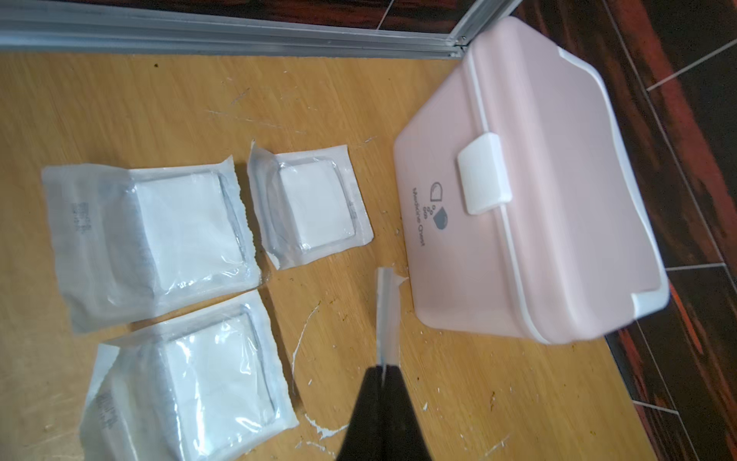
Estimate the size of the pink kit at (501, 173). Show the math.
Actual span ≈ 19.6 cm
Opposite edges: (464, 56), (557, 344)
Span in the image = √((557 − 464)² + (344 − 56)²) = 303 px
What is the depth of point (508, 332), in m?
0.173
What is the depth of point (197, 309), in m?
0.186
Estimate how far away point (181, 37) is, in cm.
23.3
